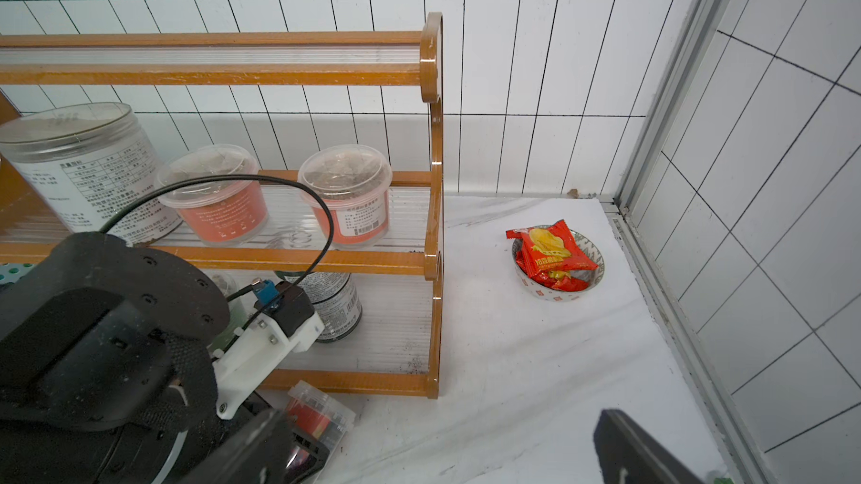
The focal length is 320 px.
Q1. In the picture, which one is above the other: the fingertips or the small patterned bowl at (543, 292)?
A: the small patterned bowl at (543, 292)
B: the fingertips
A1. A: the small patterned bowl at (543, 292)

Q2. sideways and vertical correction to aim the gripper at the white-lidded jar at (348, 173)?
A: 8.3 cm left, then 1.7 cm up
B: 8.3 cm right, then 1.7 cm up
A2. A: 8.3 cm left, then 1.7 cm up

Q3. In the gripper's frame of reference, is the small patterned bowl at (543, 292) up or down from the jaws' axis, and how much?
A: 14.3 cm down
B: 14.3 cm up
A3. A: 14.3 cm down

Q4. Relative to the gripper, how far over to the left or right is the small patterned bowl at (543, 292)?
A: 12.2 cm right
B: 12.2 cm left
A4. A: 12.2 cm right

